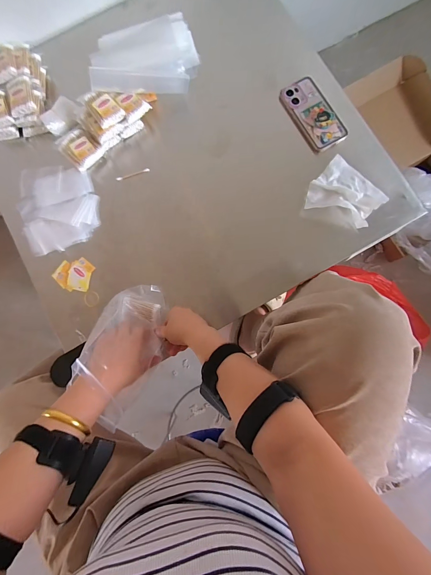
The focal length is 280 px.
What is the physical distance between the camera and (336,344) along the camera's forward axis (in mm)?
310

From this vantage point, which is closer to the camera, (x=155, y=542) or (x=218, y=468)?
(x=155, y=542)

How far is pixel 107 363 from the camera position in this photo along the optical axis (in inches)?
15.05

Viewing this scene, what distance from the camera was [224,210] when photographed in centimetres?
58.7

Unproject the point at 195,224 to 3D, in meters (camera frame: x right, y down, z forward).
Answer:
(-0.041, -0.132, 0.592)

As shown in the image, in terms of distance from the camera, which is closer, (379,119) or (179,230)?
(179,230)

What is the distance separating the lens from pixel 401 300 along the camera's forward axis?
2.731 feet

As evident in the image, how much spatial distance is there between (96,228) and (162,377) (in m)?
0.59

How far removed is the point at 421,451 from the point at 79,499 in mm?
782

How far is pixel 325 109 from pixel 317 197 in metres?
0.19

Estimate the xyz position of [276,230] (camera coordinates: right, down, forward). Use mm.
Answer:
(125, -118, 582)

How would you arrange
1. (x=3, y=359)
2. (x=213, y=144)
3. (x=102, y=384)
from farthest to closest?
(x=3, y=359) > (x=213, y=144) > (x=102, y=384)

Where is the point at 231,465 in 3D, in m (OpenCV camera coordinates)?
(0.023, 0.250, 0.398)

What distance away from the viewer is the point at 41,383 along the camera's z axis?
0.59 m

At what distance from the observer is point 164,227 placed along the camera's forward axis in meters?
0.59

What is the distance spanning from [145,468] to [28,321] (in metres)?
0.89

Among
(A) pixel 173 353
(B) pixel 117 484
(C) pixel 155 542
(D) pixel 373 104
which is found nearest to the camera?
(C) pixel 155 542

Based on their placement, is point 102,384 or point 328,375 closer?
point 328,375

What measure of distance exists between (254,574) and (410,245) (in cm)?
96.3

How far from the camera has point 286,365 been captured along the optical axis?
0.36 meters

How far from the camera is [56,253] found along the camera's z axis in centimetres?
58.9

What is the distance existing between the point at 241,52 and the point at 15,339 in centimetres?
118.0

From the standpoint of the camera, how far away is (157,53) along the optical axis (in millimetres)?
621
